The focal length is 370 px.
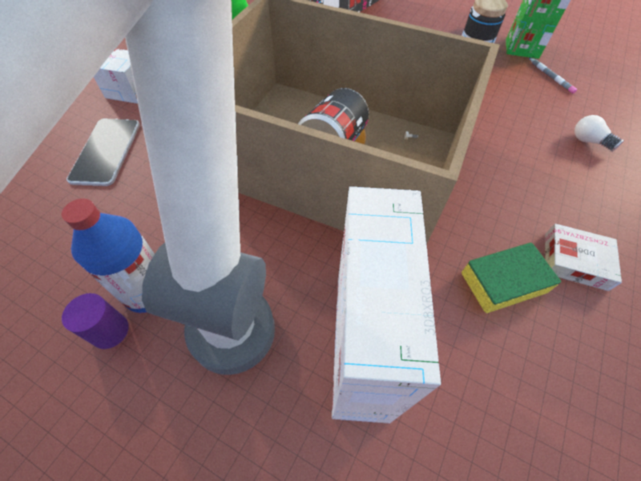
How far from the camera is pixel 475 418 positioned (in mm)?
432

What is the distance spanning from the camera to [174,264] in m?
0.319

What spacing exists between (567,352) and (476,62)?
0.442 metres

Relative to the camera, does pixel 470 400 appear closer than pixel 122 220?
No

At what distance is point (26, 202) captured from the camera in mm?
596

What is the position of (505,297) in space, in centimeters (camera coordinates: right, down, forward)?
(23.9, 7.4, 47.8)

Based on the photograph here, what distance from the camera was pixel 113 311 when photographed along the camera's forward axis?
1.478ft

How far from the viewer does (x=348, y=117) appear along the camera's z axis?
498 millimetres

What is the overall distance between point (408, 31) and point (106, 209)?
0.556 m

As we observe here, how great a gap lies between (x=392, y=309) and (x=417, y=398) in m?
0.079

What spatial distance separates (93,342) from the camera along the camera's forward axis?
0.448m

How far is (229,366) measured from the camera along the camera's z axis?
0.428 meters

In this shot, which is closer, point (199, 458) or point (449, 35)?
point (199, 458)

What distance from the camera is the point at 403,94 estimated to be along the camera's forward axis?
26.48 inches

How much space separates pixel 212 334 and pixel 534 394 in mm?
387

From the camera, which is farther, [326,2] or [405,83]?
[326,2]

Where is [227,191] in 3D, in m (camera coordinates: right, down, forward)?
(-0.071, -0.038, 0.284)
